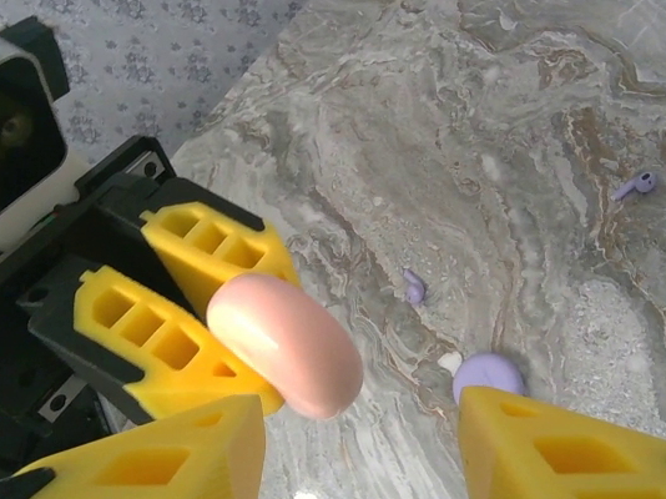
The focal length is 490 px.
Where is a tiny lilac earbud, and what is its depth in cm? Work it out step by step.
Location: (415, 292)
Opposite edges: (413, 273), (416, 305)
Size in the image = √((416 - 413)² + (305 - 273)²) = 32 px
Physical size ≈ 2.9 cm
Depth = focal length · physical size / size in the image = 490 · 2.9 / 32 = 44.4 cm
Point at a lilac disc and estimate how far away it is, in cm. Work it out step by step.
Location: (495, 371)
Opposite edges: (453, 380), (519, 372)
Size in the image = √((519 - 453)² + (380 - 372)²) = 66 px
Physical size ≈ 4.6 cm
Depth = focal length · physical size / size in the image = 490 · 4.6 / 66 = 34.2 cm
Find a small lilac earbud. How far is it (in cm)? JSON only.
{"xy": [645, 182], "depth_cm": 35.7}
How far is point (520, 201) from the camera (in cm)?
41.3
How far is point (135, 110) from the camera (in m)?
0.708
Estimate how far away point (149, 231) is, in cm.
15.5
